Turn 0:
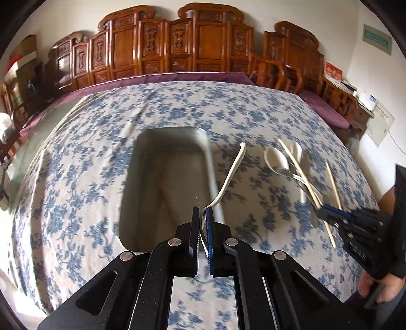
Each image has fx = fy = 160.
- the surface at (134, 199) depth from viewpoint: 21.3cm
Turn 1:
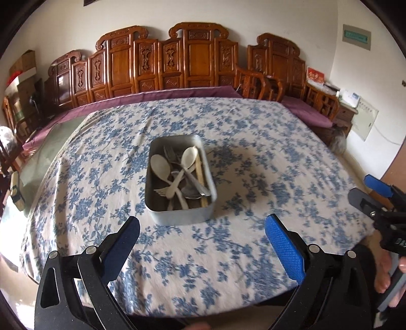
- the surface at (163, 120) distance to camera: 54.7cm
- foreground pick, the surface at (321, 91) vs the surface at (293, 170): The surface at (293, 170)
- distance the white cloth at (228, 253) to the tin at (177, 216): 10.9cm
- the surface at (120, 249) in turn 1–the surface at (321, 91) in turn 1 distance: 174.7cm
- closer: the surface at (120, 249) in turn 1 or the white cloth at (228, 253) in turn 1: The surface at (120, 249) in turn 1
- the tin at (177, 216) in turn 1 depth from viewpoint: 24.7cm
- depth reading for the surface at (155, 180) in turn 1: 32.7cm
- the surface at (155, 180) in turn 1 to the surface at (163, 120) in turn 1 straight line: 30.6cm
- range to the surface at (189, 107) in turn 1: 63.2cm
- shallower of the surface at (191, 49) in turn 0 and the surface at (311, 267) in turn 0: The surface at (311, 267) in turn 0
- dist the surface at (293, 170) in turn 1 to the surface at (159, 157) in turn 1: 35.8cm
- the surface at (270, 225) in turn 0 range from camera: 22.1cm
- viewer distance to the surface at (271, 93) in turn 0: 57.6cm
